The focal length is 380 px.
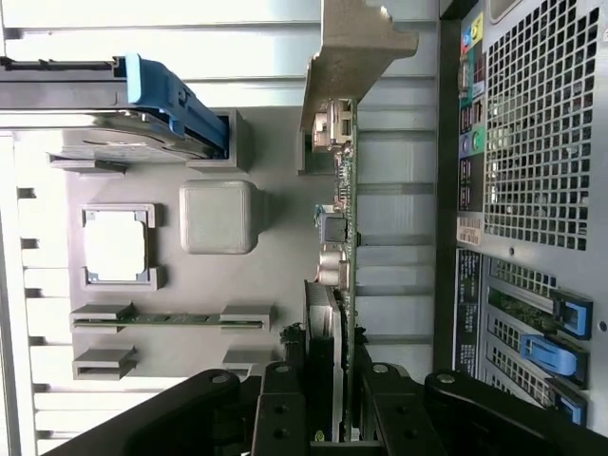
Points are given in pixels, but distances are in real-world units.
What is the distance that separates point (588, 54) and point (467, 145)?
4.34 inches

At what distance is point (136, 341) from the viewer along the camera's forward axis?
0.292 metres

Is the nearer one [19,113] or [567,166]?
[19,113]

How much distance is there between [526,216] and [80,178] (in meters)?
0.300

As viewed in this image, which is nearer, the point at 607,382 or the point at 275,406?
the point at 275,406

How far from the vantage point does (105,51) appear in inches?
11.07

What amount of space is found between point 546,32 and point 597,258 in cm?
10.4

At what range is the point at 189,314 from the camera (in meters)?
0.288

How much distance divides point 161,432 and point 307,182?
0.714 feet

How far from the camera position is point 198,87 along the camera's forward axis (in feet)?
0.926

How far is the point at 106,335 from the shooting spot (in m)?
0.291

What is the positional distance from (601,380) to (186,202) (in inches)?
6.69

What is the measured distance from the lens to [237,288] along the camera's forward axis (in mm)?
289

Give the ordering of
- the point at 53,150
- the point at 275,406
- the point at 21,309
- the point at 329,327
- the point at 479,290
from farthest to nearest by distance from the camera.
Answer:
the point at 21,309, the point at 479,290, the point at 53,150, the point at 329,327, the point at 275,406

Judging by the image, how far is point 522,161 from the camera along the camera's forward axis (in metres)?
0.189

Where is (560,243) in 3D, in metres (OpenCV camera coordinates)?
(0.113, 0.005, 0.162)

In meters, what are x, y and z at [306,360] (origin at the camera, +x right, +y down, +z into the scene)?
(0.001, 0.043, 0.125)

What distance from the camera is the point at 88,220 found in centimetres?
27.1

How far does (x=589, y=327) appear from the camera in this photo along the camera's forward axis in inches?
5.62

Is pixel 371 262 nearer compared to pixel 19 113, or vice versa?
pixel 19 113

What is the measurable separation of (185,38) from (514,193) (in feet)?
0.818

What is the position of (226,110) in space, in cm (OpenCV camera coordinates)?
(-4.9, -7.8, 24.0)

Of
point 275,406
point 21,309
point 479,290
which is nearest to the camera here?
point 275,406
